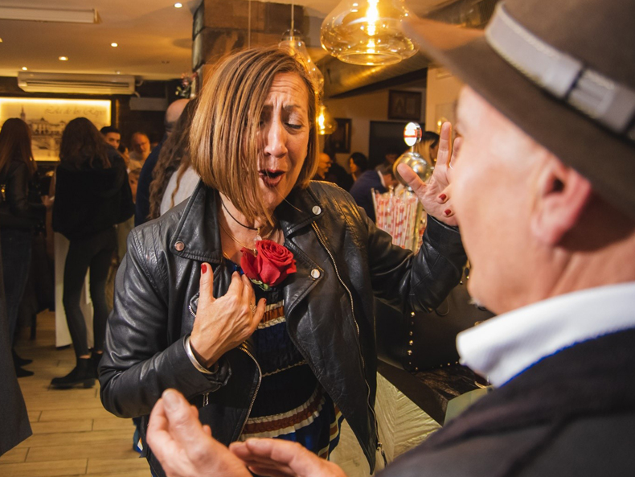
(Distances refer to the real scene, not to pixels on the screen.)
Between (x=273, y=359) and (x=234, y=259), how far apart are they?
0.25 metres

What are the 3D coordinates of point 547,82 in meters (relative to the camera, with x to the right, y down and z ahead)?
(0.20, -0.13, 0.47)

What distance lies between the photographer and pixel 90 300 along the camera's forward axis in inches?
173

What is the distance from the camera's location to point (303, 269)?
1300 mm

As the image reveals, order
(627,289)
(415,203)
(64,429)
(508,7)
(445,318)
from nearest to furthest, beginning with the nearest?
(627,289) < (508,7) < (445,318) < (415,203) < (64,429)

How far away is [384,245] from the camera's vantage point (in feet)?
4.91

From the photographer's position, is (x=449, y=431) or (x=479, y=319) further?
(x=479, y=319)

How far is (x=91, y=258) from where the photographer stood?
3.76 metres

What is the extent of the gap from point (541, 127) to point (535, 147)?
30 millimetres

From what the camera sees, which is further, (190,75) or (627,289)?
(190,75)

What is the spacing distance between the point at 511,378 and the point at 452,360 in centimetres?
145

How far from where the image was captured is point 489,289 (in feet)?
1.86

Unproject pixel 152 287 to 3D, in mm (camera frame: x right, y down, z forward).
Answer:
(-367, 109, 1218)

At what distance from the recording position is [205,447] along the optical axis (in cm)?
71

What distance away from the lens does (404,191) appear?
97.3 inches

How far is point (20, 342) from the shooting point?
471cm

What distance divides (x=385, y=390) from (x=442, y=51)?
1621 mm

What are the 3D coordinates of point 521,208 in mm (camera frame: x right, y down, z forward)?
(190, -28, 513)

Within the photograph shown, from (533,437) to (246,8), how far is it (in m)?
5.48

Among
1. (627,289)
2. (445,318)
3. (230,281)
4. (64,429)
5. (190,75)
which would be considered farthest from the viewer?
(190,75)

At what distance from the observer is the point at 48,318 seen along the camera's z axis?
5.56 meters

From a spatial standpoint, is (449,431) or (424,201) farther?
(424,201)

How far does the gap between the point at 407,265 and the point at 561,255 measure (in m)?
1.01
